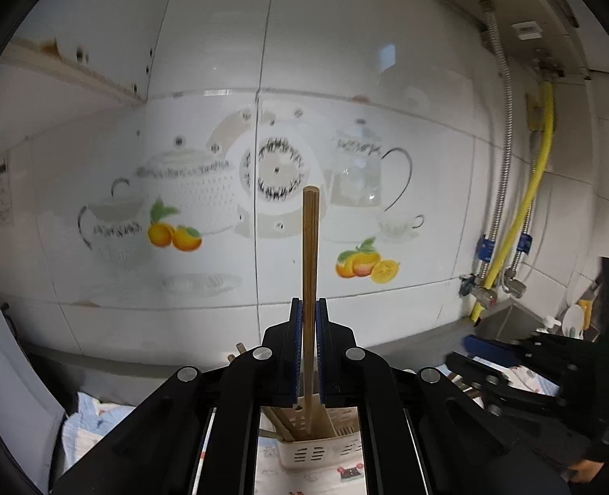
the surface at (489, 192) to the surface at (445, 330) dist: 11 in.
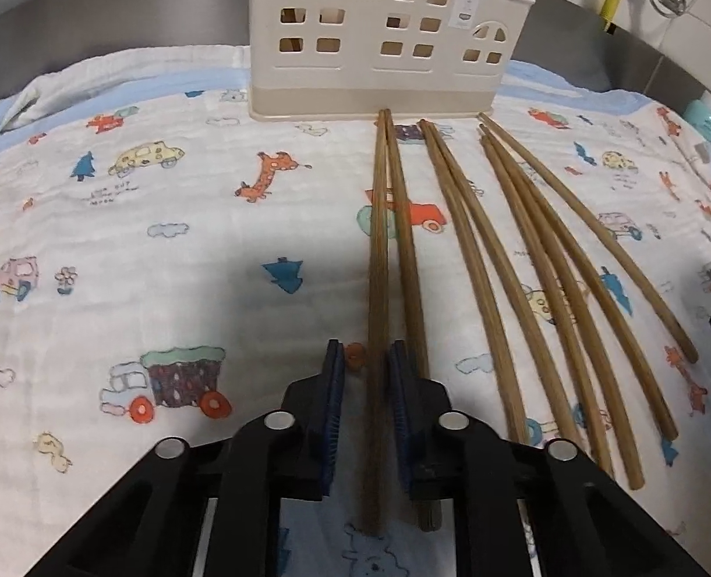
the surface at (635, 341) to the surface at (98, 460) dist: 10 in.
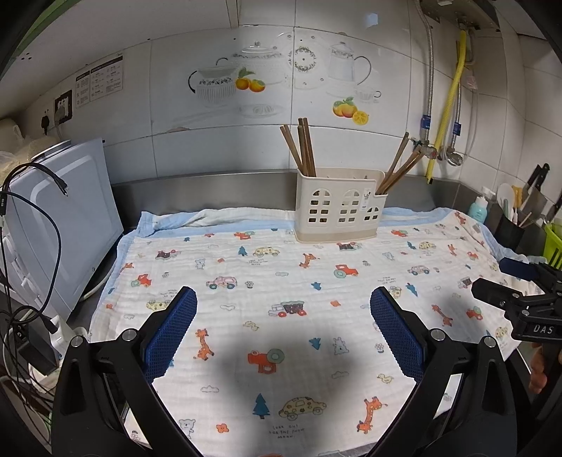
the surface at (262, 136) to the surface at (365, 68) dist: 12 in.
